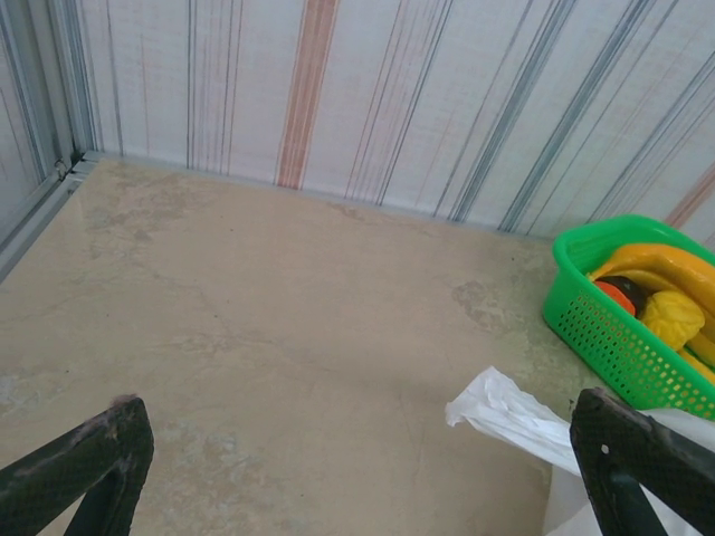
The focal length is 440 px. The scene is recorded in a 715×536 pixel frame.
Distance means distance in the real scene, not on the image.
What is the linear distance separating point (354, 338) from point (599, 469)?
35.7 cm

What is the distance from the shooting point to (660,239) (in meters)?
0.580

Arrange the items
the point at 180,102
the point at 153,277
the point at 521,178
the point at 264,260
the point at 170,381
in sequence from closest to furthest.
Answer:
1. the point at 170,381
2. the point at 153,277
3. the point at 264,260
4. the point at 180,102
5. the point at 521,178

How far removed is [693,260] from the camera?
1.676 feet

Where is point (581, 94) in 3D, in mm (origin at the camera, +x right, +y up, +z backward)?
(295, 221, -557)

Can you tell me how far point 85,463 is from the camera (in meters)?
0.073

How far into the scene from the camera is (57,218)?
1.493 ft

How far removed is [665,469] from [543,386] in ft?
1.395

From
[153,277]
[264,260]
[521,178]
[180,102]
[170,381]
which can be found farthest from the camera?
[521,178]

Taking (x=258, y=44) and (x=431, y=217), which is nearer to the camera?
(x=258, y=44)

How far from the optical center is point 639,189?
25.89 inches

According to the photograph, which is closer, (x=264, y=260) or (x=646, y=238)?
(x=264, y=260)

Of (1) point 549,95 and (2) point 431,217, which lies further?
(2) point 431,217

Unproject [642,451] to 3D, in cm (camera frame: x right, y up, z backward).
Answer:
(4.9, -3.2, -7.3)

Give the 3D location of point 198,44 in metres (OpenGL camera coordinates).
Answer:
(-0.180, 0.258, -0.503)

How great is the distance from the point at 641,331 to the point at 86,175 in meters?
0.634

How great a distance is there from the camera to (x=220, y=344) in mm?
395

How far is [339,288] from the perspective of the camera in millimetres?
485

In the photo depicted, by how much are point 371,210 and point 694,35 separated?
0.439 meters

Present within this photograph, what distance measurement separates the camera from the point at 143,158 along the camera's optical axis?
23.41 inches

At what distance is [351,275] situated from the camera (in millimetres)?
506

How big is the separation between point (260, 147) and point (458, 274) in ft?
1.030

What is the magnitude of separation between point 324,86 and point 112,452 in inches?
20.75
